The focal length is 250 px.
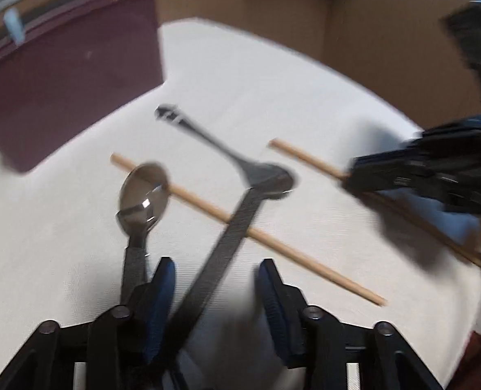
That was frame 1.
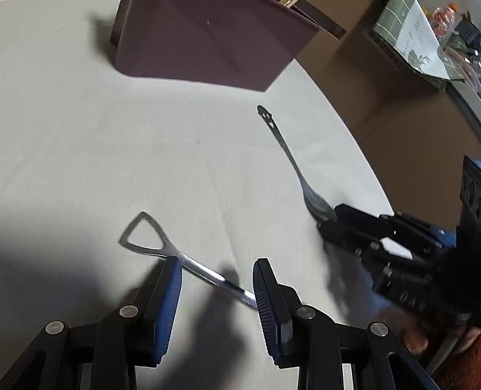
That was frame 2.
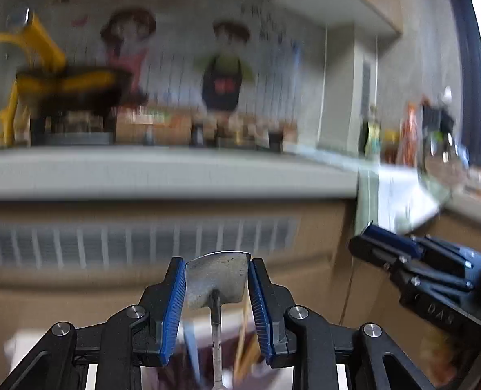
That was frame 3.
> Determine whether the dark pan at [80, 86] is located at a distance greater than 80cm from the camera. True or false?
False.
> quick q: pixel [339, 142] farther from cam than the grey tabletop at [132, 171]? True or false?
True.
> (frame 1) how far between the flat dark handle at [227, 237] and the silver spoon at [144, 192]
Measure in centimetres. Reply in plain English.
The Euclidean distance from the flat dark handle at [227, 237] to the silver spoon at [144, 192] measures 5.8cm.
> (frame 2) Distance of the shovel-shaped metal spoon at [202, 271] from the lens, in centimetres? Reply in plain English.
By my estimate, the shovel-shaped metal spoon at [202, 271] is 13.1cm from the camera.
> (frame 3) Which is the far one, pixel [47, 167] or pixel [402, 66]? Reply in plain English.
Of the two, pixel [47, 167] and pixel [402, 66], the farther is pixel [402, 66].
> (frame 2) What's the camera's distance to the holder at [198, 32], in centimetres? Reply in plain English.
The range from the camera to the holder at [198, 32] is 16.8cm.
